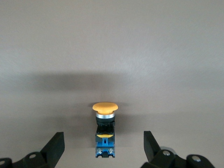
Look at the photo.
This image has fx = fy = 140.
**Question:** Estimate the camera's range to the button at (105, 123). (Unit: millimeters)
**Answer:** 198mm

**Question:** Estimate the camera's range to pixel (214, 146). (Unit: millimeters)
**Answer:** 237mm

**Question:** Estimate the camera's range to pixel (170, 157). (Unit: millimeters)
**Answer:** 98mm

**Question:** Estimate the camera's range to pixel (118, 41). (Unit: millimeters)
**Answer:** 216mm

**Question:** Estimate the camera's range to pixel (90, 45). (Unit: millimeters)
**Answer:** 215mm

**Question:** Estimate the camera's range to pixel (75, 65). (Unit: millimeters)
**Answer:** 217mm

